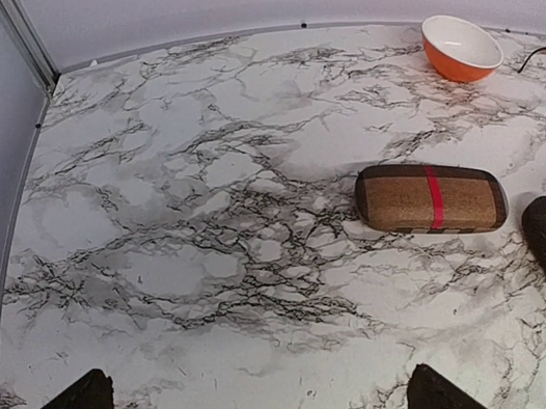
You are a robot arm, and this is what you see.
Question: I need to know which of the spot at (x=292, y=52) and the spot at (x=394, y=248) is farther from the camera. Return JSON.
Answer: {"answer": "spot at (x=292, y=52)"}

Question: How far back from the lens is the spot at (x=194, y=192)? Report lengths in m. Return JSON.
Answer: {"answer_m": 0.346}

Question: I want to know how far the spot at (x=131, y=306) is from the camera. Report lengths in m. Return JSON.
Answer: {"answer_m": 0.289}

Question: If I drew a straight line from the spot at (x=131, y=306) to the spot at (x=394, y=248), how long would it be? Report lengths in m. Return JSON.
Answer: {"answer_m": 0.246}

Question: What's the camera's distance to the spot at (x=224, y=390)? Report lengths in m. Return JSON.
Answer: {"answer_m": 0.253}

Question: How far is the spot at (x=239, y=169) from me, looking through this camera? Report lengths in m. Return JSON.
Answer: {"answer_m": 0.357}

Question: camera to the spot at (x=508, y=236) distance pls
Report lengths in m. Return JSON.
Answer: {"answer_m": 0.307}

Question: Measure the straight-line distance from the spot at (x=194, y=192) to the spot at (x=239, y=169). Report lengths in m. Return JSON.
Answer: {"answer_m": 0.051}

